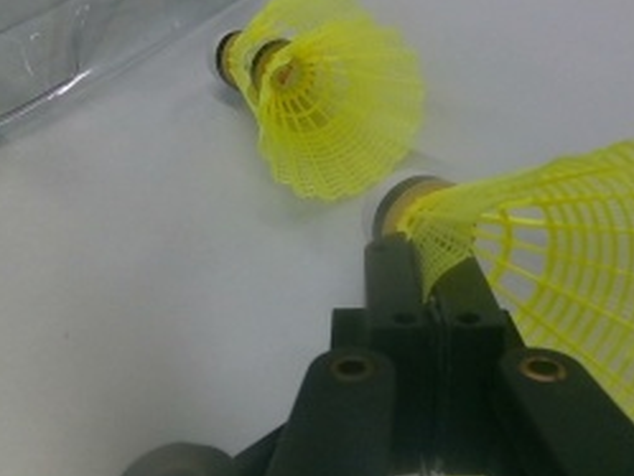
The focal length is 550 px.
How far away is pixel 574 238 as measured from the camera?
0.130 m

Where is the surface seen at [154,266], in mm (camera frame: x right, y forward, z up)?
(-60, 210, -10)

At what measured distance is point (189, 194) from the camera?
0.231 meters

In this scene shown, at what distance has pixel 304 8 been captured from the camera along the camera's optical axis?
8.46 inches

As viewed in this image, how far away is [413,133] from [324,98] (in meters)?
0.040

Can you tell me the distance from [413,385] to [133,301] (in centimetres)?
14.5

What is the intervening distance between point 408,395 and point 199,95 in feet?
0.746

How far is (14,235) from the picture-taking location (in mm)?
238

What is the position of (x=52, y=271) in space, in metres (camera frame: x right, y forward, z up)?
(-0.101, 0.220, -0.013)

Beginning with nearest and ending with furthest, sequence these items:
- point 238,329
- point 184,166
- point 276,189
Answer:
point 238,329
point 276,189
point 184,166

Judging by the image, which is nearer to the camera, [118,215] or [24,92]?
[118,215]

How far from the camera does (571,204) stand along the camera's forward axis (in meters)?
0.127

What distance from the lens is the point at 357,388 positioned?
0.068m

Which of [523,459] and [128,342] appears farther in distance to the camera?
[128,342]

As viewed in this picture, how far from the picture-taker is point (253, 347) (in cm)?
17.8

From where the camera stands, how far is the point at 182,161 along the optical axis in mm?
245

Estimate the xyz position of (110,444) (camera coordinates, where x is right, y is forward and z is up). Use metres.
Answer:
(-0.061, 0.168, -0.061)

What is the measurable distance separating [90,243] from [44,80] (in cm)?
13.7

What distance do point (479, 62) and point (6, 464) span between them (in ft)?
0.769

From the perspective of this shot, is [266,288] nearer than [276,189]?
Yes

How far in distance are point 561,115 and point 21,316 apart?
0.218 meters

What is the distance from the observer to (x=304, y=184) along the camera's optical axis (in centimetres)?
20.5

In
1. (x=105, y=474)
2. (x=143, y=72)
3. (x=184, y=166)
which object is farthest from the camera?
(x=143, y=72)
